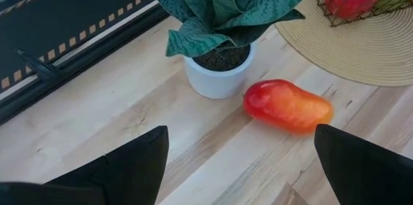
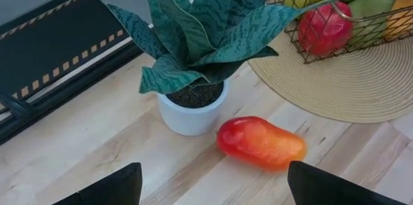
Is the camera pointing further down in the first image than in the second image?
yes
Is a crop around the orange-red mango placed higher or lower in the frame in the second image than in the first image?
lower
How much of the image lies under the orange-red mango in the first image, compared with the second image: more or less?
more
